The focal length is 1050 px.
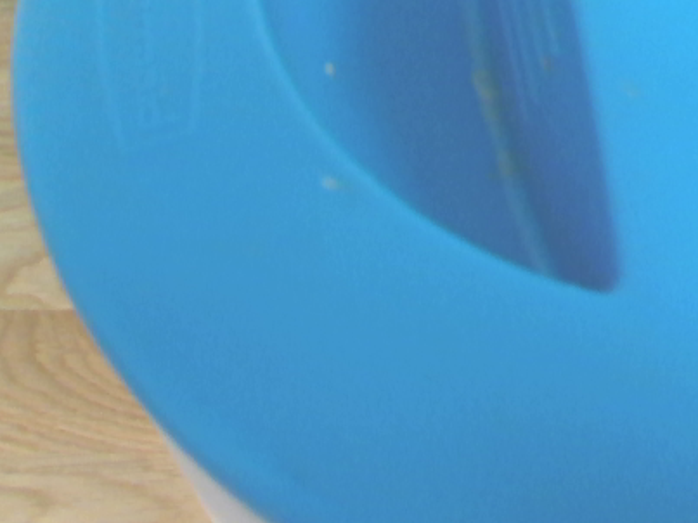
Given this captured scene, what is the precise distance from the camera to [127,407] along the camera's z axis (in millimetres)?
335

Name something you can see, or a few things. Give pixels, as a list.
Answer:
- blue lid (461, 312)

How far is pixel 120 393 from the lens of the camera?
0.34 m

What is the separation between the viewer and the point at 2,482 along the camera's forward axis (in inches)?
12.66

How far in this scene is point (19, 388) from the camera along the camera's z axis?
33.7 cm

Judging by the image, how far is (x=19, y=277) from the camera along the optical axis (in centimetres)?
35.6

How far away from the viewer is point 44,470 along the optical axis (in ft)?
1.06

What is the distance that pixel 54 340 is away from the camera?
1.132 ft
